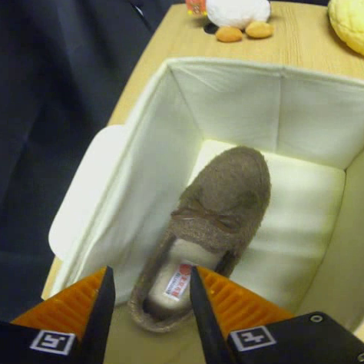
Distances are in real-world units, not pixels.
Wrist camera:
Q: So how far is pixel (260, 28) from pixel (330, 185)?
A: 32.1 centimetres
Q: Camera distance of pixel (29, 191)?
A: 60.5 centimetres
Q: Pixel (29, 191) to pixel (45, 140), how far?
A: 17.0 centimetres
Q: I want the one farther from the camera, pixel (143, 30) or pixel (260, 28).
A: pixel (143, 30)
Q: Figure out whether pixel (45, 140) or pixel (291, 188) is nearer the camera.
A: pixel (291, 188)
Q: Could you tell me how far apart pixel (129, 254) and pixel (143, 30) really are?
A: 81.8 centimetres
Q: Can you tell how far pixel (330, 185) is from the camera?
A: 27.0 centimetres
